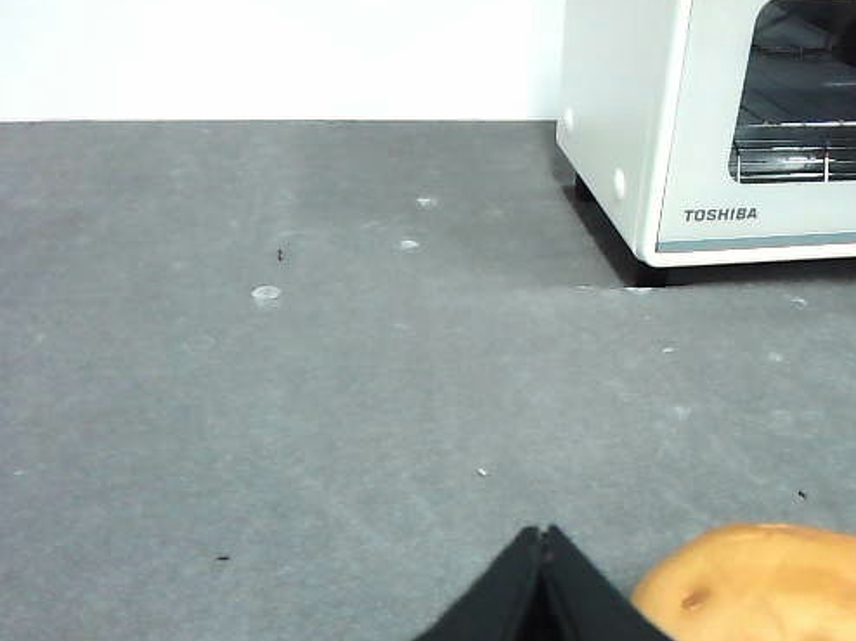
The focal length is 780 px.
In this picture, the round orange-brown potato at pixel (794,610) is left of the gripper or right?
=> right
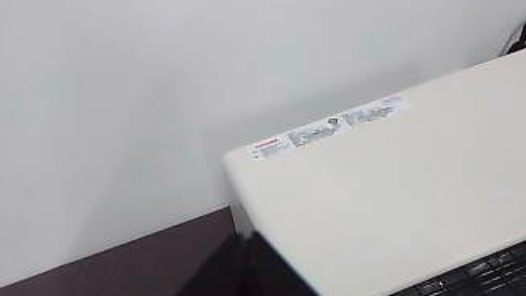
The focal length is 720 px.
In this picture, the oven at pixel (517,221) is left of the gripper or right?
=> right
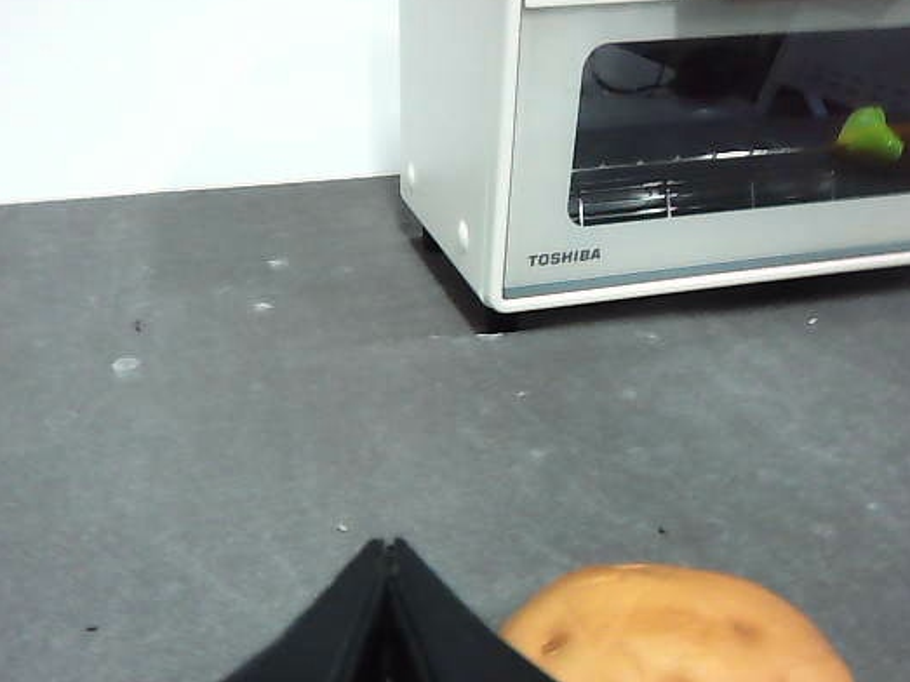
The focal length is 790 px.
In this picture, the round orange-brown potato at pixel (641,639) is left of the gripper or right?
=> right
